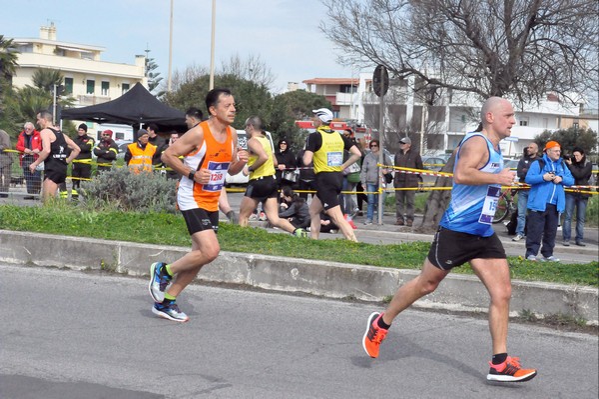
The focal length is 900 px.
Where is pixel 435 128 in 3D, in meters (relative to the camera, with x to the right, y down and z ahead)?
(9.64, -5.01, 63.41)

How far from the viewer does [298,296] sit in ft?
29.2

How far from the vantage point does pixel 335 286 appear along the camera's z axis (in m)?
8.84

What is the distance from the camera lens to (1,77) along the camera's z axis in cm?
4966

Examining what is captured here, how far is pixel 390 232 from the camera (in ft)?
59.5

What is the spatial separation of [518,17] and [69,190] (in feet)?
34.1

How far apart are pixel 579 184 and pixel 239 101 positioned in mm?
24868

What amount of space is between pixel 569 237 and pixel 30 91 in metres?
39.3

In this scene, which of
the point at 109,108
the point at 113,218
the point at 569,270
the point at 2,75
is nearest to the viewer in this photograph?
the point at 569,270

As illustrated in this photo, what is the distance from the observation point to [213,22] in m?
41.3

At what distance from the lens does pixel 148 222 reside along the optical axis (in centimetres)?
1176

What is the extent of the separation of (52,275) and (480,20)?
13.2 m

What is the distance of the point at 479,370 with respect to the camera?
21.2 feet

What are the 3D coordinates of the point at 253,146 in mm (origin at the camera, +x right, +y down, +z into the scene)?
(-640, -730, 12367)

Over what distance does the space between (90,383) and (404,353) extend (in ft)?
7.95

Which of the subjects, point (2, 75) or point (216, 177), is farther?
point (2, 75)

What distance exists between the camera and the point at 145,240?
33.6ft

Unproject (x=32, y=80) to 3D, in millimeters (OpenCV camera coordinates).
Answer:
(-21131, -9400, 70938)

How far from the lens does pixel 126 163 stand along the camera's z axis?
55.9 ft

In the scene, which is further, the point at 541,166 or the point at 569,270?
the point at 541,166

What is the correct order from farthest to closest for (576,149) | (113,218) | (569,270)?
(576,149) → (113,218) → (569,270)

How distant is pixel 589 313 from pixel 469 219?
2.23 m

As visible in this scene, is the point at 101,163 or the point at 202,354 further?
the point at 101,163
